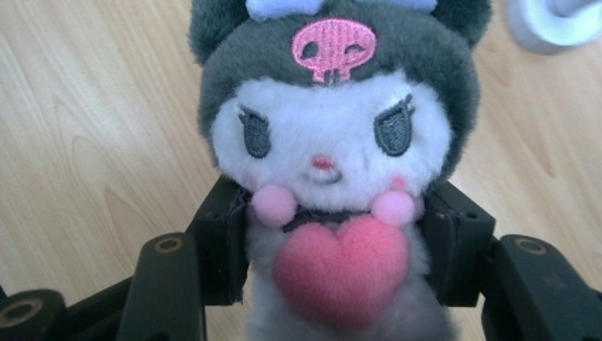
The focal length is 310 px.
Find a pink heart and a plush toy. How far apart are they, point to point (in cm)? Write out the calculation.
Pink heart: pixel (341, 266), depth ≈ 6.7 cm
Plush toy: pixel (337, 110), depth ≈ 6.9 cm
Difference across the image ≈ 3.4 cm
Depth difference = 6.9 - 6.7 = 0.2 cm
Total distance = √(difference across the image² + depth difference²) = √(3.4² + 0.2²) = 3.4 cm
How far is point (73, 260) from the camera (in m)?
0.219
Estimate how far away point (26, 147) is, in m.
0.215
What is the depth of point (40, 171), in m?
0.216
